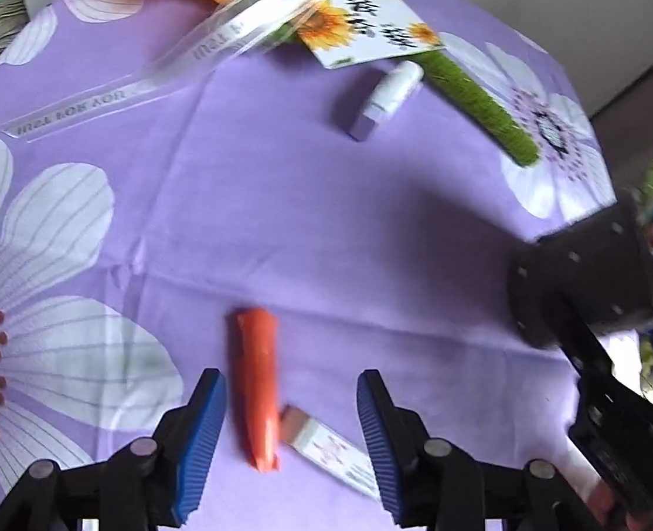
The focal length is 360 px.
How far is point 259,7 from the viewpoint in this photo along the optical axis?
0.159 meters

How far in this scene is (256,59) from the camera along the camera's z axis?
0.661ft

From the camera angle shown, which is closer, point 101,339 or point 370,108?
point 101,339

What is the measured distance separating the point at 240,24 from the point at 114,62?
8.8 cm

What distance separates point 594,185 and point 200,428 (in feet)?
1.288

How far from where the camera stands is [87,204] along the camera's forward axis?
0.468 feet

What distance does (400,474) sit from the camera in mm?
71

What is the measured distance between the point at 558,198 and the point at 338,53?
20.9 cm

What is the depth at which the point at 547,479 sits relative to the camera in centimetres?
6.3

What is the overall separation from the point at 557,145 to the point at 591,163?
0.206 feet

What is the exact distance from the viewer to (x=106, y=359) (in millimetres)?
126

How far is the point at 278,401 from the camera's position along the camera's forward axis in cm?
14.4

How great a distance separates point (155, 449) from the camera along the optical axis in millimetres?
70

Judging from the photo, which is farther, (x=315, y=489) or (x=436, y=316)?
(x=436, y=316)

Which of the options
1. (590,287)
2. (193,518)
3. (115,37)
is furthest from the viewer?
(115,37)

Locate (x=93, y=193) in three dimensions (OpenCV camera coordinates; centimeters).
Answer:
(-11.1, -3.7, 14.5)

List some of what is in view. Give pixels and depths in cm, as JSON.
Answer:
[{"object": "counter", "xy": [285, 210], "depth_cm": 17.2}, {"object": "short lilac-and-white capped correction pen", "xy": [384, 100], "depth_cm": 18.8}, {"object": "printed sleeve", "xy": [330, 450], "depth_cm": 13.5}, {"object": "dark grey felt pen pot", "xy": [583, 280], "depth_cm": 14.8}, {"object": "purple flower-print tablecloth", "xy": [73, 232], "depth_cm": 13.7}, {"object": "orange marker pen", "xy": [256, 385], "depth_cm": 13.4}]

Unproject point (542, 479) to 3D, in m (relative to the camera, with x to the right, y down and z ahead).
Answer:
(0.053, 0.049, 0.063)
